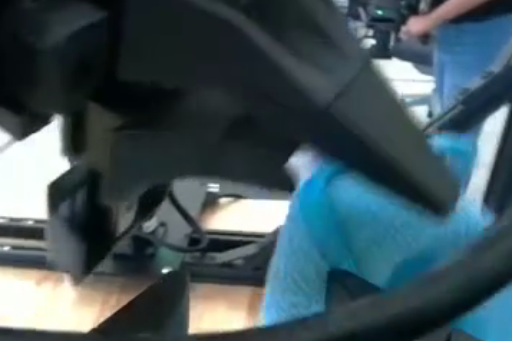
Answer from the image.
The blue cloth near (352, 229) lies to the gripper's right.
